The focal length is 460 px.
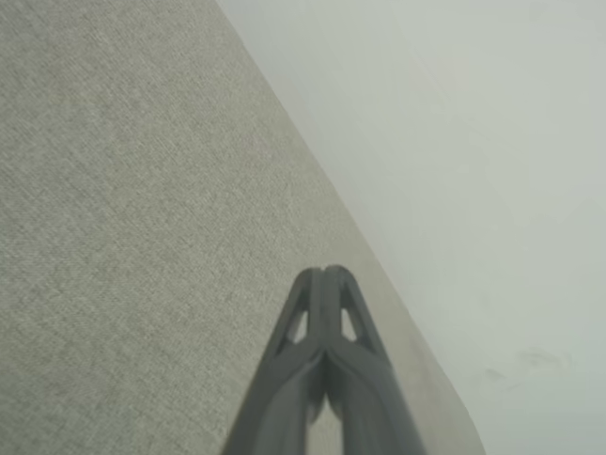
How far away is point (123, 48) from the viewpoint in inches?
10.22

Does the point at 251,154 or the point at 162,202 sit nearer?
the point at 162,202

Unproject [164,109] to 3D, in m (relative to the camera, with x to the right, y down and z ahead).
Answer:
(-0.077, -0.066, 0.270)

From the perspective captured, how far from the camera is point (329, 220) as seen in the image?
1.350 ft

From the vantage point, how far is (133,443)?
185 millimetres

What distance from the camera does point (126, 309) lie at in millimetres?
201

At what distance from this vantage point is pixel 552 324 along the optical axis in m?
0.795

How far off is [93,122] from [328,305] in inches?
6.96

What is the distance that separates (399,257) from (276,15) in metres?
0.410

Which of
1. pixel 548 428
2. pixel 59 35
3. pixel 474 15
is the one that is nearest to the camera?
pixel 59 35

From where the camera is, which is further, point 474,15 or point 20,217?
point 474,15

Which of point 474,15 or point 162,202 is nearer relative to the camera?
point 162,202

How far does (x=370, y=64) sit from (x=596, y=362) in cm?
71.8

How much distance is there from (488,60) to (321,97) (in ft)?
0.715

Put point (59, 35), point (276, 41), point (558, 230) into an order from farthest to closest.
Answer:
point (558, 230) → point (276, 41) → point (59, 35)

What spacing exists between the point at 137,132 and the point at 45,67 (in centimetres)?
4.8

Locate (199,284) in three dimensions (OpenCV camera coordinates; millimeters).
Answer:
(-53, 29, 242)

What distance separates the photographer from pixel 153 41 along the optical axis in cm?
28.4

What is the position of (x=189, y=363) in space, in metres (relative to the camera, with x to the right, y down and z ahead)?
(-0.053, 0.064, 0.218)

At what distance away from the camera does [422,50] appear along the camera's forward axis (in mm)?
571

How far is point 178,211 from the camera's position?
0.248 meters

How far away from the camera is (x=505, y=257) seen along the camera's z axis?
0.729 m

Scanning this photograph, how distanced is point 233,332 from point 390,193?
0.491 m
